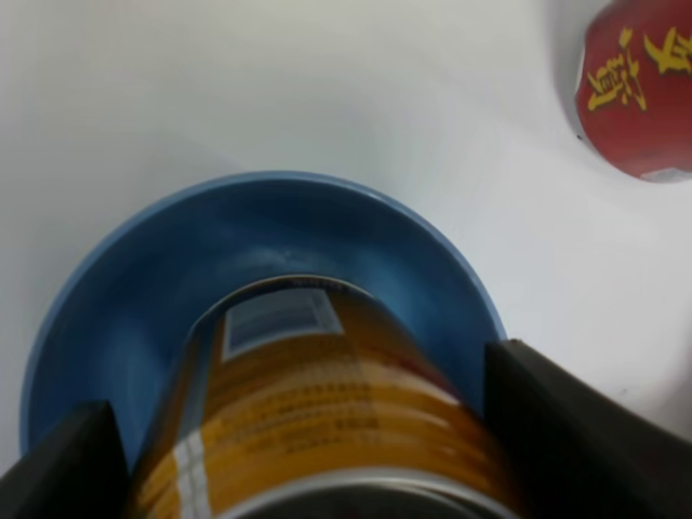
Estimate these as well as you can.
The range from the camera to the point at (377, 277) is 18 centimetres.
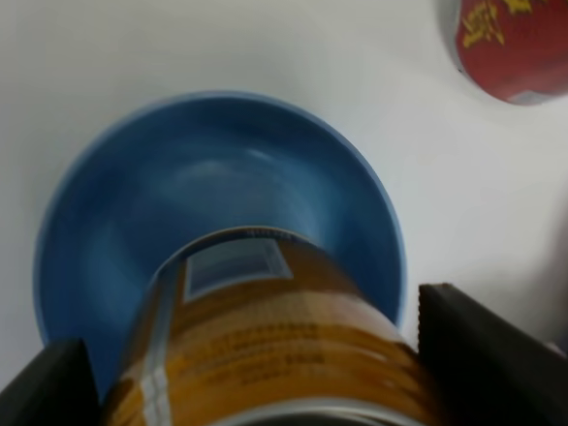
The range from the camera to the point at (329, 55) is 21 centimetres.
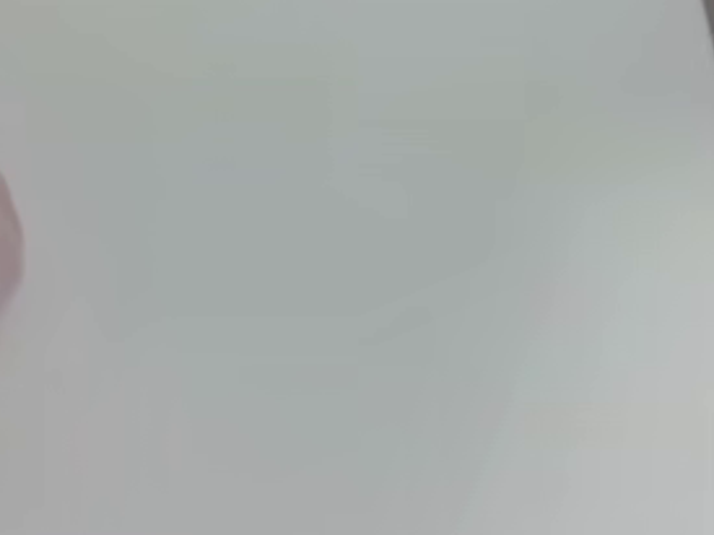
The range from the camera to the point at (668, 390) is 47 centimetres.
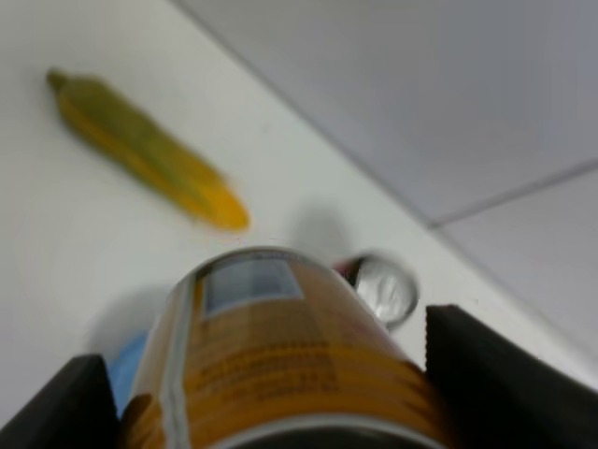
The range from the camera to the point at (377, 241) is 50 centimetres.
